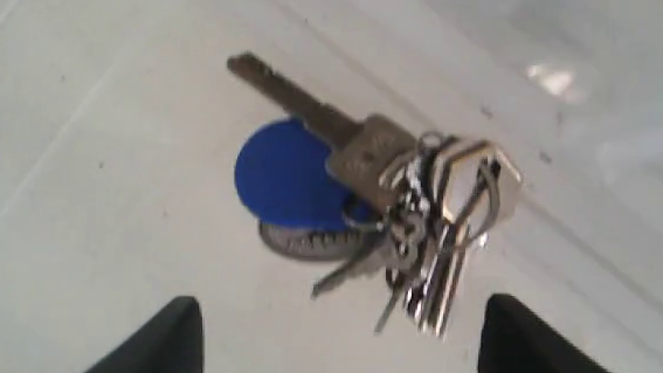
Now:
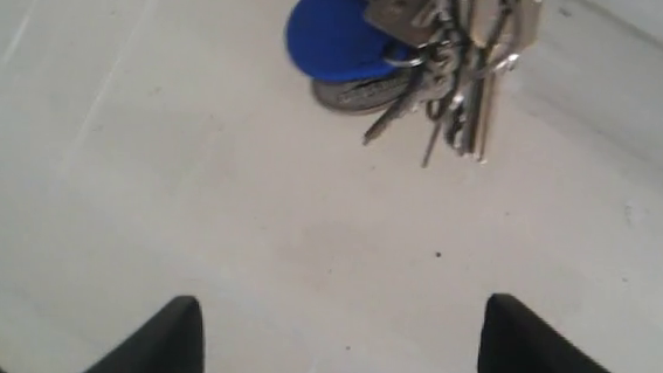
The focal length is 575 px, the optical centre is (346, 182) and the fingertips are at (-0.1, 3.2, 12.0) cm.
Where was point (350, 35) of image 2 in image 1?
[306, 181]
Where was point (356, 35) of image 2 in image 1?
[313, 183]
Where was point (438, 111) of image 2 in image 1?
[397, 280]
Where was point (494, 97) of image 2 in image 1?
[460, 275]
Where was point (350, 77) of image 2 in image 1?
[302, 227]
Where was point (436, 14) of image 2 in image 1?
[405, 177]
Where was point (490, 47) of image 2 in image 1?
[461, 223]
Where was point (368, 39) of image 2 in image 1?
[327, 189]
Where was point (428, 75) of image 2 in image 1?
[390, 240]
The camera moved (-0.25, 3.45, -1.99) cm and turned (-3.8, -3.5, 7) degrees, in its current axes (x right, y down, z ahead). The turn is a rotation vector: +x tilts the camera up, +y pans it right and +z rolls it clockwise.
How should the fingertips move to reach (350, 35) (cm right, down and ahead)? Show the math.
In image 1: (306, 181)
Lens distortion: small
Corrected for the turn = (306, 181) rotated by (3.8, 3.5, -7) degrees = (339, 146)
Parallax in y = 146 - 35 = 111 px
Pixels from centre = 146 - 182 = -36 px
Depth = (focal length * move down - pixels from centre * move ahead) / parallax = (575 * 3.45 - (-36) * (-1.99)) / 111 = (1983.75 - 71.64) / 111 = 1912.11 / 111 = 17.2 cm
Right of the camera = (x - centre x) * depth / focal length = (350 - 346) * 17.2 / 575 = 0.1 cm
Down from the camera = (y - centre y) * depth / focal length = (35 - 182) * 17.2 / 575 = -4.4 cm
From the fingertips = (right, down, depth) - fingertips = (0.1, -4.4, 17.2) - (-0.1, 3.2, 12.0) = (0.2, -7.6, 5.2) cm
Between the fingers? no
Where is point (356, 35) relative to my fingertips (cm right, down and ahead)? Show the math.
In image 1: (313, 183)
Lens distortion: small
Corrected for the turn = (313, 183) rotated by (3.8, 3.5, -7) degrees = (346, 147)
Parallax in y = 147 - 35 = 112 px
Pixels from centre = 147 - 182 = -35 px
Depth = (focal length * move down - pixels from centre * move ahead) / parallax = (575 * 3.45 - (-35) * (-1.99)) / 112 = (1983.75 - 69.65) / 112 = 1914.1 / 112 = 17.1 cm
Right of the camera = (x - centre x) * depth / focal length = (356 - 346) * 17.1 / 575 = 0.3 cm
Down from the camera = (y - centre y) * depth / focal length = (35 - 182) * 17.1 / 575 = -4.4 cm
From the fingertips = (right, down, depth) - fingertips = (0.3, -4.4, 17.1) - (-0.1, 3.2, 12.0) = (0.4, -7.6, 5.1) cm
Between the fingers? no
